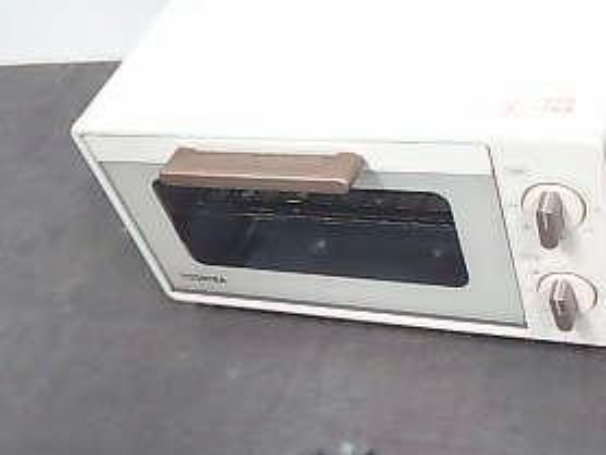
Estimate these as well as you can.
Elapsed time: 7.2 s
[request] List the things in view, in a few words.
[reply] toaster oven, brown handle, two knobs, dark surface
[request] From this vantage point, how far off is the oven at (386, 140)? Report lengths in inches. Roughly is fine. Say it as you would aloud.
[reply] Twenty-three inches
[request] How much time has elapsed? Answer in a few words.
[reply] 7.2 s
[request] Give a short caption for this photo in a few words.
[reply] White toaster oven on a dark surface
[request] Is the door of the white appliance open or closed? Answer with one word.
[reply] Closed
